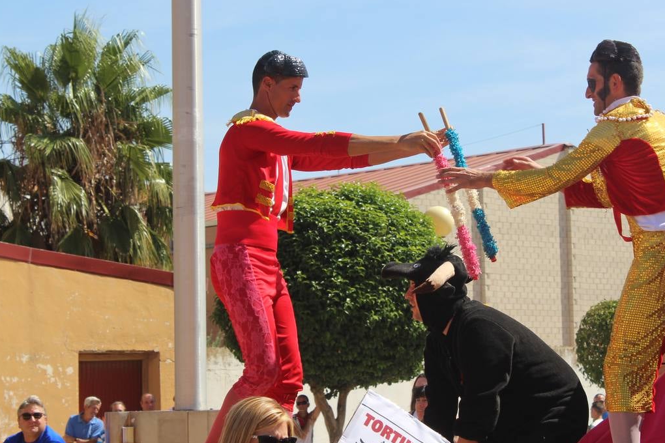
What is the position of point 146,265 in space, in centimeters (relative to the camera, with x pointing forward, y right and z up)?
(2020, -328, -77)

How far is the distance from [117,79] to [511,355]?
16270 mm

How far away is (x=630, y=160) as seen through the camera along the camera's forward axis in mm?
4902

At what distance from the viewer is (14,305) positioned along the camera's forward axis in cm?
1577

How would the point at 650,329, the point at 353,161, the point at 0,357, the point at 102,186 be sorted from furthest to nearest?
1. the point at 102,186
2. the point at 0,357
3. the point at 353,161
4. the point at 650,329

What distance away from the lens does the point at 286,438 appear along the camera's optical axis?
12.9ft

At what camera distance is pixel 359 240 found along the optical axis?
17.4m

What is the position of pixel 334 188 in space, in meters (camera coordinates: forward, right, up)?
(18.66, 0.03, 0.54)

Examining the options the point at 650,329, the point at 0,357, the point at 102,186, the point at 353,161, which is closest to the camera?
the point at 650,329

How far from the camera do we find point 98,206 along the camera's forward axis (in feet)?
66.8

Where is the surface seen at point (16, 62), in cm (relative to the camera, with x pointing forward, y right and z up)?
(2018, -556, 279)

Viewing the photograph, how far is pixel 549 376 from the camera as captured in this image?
5.74 meters

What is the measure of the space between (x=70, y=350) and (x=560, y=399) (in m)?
11.6

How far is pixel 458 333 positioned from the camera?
5658 millimetres

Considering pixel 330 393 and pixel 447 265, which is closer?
pixel 447 265

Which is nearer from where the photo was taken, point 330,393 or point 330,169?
point 330,169

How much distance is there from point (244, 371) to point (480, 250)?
2080 cm

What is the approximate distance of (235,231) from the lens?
5.52 meters

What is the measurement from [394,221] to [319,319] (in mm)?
2122

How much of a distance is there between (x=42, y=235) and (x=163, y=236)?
2.16m

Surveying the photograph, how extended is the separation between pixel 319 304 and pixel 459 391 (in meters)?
11.2

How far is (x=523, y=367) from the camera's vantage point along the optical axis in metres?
5.71

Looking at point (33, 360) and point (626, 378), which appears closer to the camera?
point (626, 378)
